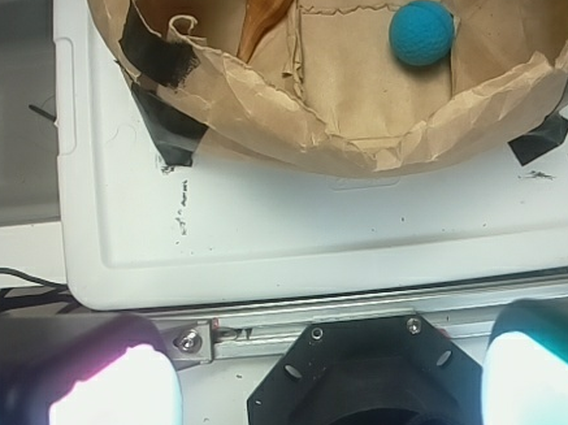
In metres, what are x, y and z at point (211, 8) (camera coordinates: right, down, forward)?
(-0.051, -0.139, 0.288)

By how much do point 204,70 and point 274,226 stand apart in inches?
5.48

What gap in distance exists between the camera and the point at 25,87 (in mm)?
357

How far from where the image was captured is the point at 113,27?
174mm

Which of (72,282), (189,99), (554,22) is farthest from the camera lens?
(72,282)

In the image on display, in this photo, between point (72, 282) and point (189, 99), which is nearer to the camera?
point (189, 99)

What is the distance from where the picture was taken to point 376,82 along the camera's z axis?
10.96 inches

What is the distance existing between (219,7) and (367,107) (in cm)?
12.3

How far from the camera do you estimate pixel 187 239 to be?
0.955ft

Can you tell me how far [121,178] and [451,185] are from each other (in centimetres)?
22.2

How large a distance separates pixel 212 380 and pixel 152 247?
9.7cm

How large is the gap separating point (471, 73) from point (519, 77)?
12.5cm

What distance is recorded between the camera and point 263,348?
284 mm

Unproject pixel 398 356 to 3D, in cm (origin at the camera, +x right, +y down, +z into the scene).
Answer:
(6.6, 8.4, 24.7)

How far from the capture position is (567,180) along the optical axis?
266mm

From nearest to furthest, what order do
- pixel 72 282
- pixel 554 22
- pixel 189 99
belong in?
pixel 189 99
pixel 554 22
pixel 72 282

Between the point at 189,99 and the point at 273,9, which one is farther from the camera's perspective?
the point at 273,9

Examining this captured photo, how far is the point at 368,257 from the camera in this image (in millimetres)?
277

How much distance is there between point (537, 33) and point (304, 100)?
162 mm

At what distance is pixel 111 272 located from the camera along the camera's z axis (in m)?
0.296

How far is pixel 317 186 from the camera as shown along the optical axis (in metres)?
0.283

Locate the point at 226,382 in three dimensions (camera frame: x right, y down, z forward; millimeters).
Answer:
(-38, 113, 289)
